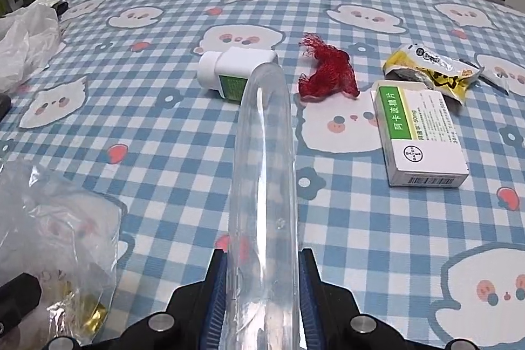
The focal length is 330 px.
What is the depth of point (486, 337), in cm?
16.4
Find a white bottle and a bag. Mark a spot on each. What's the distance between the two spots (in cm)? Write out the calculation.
White bottle: at (223, 71), depth ≈ 27.5 cm
Bag: at (75, 264), depth ≈ 13.6 cm
Difference in the image plane ≈ 14.3 cm
Depth difference = 27.5 − 13.6 = 13.9 cm
Distance = √(difference in the image plane² + depth difference²) = √(14.3² + 13.9²) = 19.9 cm
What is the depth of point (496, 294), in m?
0.180
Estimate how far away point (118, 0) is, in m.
0.500
